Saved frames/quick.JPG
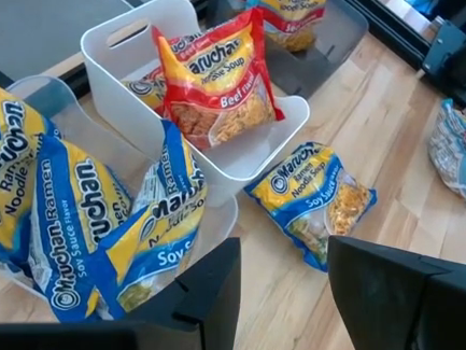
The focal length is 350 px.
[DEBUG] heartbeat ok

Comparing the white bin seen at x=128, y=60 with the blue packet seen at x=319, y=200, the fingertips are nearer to the blue packet.
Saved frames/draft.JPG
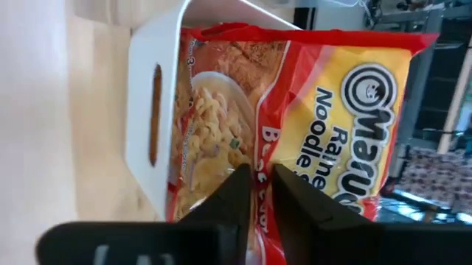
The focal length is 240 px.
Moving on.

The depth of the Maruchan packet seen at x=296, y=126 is 102 mm.
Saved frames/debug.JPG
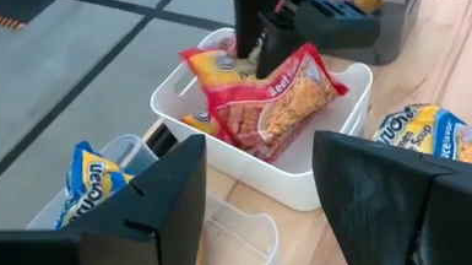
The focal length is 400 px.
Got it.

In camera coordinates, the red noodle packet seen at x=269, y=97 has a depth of 374 mm.
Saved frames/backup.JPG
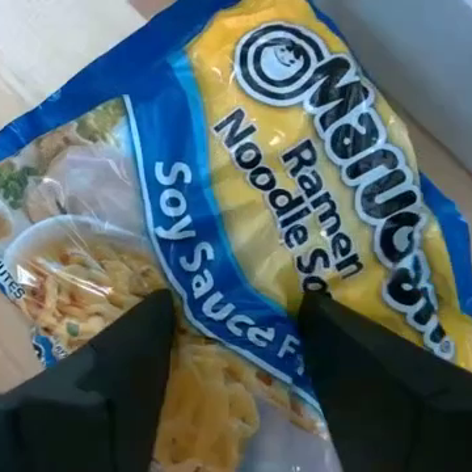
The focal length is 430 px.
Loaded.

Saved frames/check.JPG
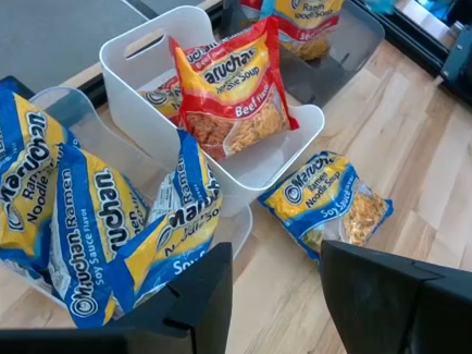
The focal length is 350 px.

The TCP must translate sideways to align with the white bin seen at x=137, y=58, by 118 mm left.
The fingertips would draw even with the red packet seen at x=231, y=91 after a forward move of 241 mm.
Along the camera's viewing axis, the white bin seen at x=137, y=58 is 354 mm out.
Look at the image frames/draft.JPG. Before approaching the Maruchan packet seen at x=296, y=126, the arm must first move 14 mm right and 23 mm up.
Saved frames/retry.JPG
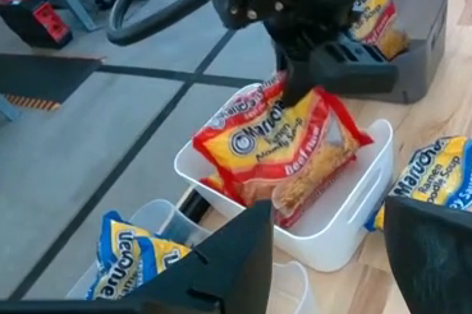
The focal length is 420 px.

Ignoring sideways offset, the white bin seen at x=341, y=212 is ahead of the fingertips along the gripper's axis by 193 mm.
